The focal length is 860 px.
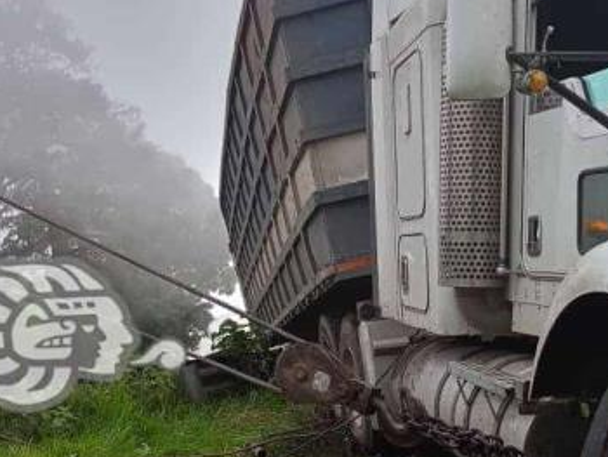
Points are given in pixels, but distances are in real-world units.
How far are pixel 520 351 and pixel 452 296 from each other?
1.17ft

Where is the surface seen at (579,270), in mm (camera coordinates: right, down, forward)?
(692, 108, 2299)

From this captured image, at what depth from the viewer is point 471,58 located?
8.13 feet

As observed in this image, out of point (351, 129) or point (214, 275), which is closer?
point (351, 129)

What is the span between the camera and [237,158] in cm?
768

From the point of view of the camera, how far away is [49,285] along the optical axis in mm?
5031

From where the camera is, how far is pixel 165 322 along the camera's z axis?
44.7 ft

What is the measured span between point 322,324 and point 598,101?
3356mm

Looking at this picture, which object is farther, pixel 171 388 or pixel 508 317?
pixel 171 388

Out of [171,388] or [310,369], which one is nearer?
[310,369]

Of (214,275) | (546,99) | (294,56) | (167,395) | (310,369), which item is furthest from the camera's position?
(214,275)

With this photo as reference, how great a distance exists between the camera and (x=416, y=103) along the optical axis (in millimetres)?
3849

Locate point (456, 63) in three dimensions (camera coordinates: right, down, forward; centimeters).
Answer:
(42, -46, 249)

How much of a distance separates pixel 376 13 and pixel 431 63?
2.56 feet

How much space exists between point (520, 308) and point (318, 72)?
1.94 metres

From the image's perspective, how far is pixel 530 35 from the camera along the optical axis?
3191 mm

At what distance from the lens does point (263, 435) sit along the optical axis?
5229mm

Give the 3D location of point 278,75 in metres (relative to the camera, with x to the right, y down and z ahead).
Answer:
(-0.15, -0.88, 5.00)

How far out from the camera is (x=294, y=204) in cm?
542

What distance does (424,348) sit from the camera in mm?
4261

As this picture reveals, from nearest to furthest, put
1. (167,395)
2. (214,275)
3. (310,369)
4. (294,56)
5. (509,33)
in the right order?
(509,33)
(310,369)
(294,56)
(167,395)
(214,275)

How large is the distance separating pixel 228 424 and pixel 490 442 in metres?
2.84

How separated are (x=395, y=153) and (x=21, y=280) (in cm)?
238
